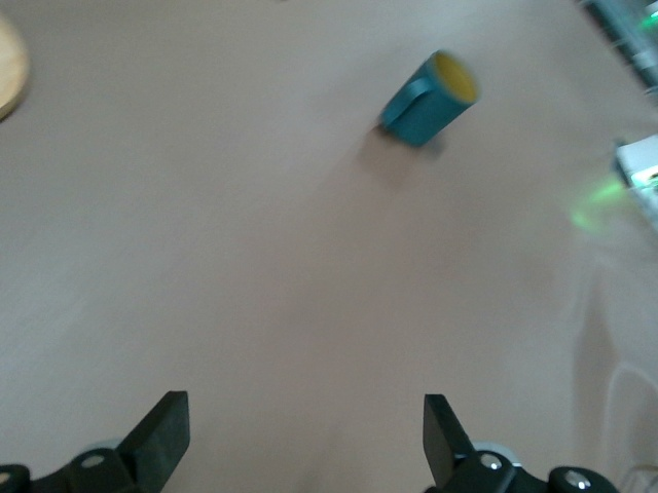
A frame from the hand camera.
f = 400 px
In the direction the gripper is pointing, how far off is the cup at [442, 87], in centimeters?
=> 31.8
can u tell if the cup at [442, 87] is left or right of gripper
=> right
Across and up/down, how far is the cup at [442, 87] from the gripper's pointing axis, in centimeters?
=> 13.8 to the right; 22.5 up
